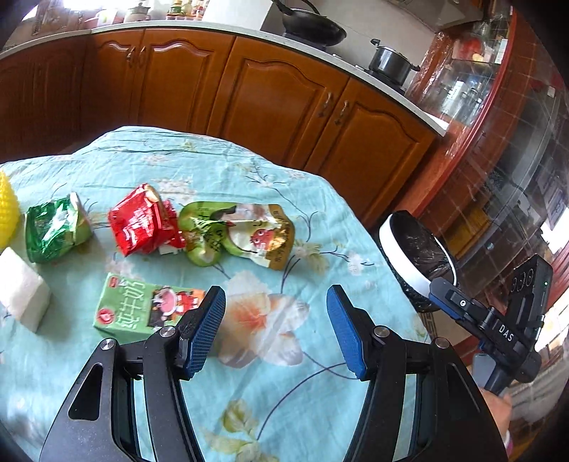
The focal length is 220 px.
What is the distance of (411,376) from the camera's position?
18.8cm

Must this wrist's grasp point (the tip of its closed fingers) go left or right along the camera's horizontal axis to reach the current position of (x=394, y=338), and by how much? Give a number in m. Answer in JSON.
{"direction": "right", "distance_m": 0.047}

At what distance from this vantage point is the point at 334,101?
0.704 m

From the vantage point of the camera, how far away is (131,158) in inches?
11.30

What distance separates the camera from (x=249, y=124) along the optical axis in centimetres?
81.8

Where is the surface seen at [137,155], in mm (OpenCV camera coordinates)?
(-226, -130, 298)

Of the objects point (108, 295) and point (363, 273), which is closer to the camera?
point (108, 295)

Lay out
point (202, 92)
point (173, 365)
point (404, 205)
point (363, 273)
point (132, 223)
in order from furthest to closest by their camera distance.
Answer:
1. point (404, 205)
2. point (202, 92)
3. point (363, 273)
4. point (132, 223)
5. point (173, 365)

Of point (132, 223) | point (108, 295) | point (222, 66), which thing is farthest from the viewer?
point (222, 66)

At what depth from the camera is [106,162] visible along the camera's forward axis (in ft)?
0.852

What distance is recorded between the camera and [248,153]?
555 millimetres

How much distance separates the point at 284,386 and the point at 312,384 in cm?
2.6

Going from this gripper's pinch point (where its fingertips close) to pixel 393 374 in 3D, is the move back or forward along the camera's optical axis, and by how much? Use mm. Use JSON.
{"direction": "back", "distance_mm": 79}

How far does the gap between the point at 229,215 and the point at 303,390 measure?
187mm

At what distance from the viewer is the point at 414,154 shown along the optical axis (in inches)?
30.52

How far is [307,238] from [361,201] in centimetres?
79.7

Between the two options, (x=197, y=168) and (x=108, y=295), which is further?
(x=197, y=168)

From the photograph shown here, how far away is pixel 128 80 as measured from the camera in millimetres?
676

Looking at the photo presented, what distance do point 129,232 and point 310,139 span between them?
0.810 meters

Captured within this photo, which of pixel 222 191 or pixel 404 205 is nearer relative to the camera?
pixel 222 191

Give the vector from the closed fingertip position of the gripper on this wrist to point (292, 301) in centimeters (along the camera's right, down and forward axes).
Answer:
(2.0, 3.5, 8.9)

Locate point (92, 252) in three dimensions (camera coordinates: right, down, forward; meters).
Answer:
(-0.184, 0.019, 0.166)

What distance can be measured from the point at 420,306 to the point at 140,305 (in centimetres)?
39.1

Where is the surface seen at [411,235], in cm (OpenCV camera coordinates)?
(31.5, 0.3, 43.0)

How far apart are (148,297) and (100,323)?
0.148 ft

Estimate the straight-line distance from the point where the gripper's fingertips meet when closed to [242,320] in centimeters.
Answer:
7.7

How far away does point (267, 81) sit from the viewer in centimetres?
68.8
